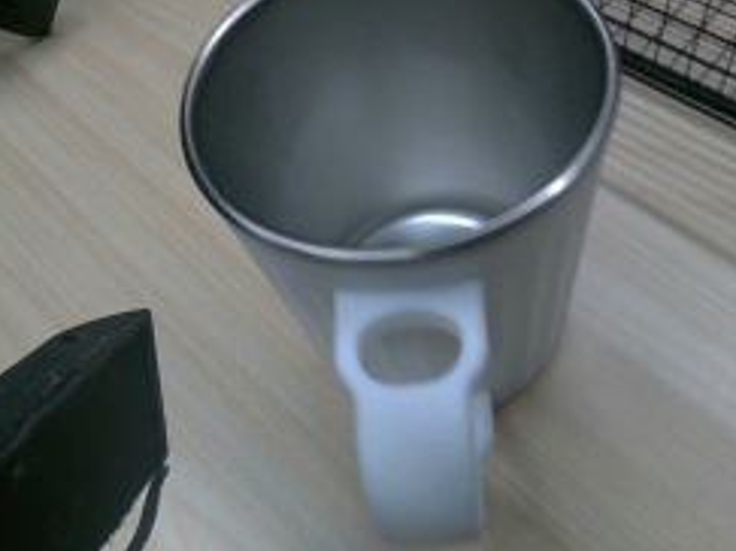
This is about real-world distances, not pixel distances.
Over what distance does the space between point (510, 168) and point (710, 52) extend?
0.390 feet

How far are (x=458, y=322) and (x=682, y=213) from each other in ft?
0.444

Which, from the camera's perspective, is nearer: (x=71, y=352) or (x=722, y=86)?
(x=71, y=352)

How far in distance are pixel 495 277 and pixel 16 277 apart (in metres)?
0.204

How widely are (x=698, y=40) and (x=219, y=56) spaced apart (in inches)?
7.81

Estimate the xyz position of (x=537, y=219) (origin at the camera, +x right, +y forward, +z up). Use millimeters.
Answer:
(31, 118, 10)

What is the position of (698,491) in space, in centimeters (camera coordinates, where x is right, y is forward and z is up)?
(9.1, 17.4, -6.0)

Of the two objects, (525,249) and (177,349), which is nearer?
(525,249)

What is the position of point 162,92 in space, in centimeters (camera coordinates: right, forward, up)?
(-8.9, 29.4, 8.0)

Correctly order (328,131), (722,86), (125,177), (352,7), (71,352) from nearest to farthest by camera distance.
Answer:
1. (71,352)
2. (352,7)
3. (328,131)
4. (722,86)
5. (125,177)

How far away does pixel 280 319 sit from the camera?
224mm

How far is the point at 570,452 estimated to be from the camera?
0.185 metres

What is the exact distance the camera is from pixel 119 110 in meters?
0.294

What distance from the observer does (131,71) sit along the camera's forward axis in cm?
30.6

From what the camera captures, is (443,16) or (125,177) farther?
(125,177)

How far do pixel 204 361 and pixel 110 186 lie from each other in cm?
9.5

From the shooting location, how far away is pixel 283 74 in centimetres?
16.9

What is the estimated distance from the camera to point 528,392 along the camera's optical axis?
0.644 ft

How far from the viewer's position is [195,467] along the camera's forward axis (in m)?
0.204

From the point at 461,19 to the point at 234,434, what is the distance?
137 millimetres

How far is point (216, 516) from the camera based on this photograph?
195mm

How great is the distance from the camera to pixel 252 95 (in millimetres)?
163

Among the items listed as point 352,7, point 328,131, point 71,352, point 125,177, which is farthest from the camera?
point 125,177
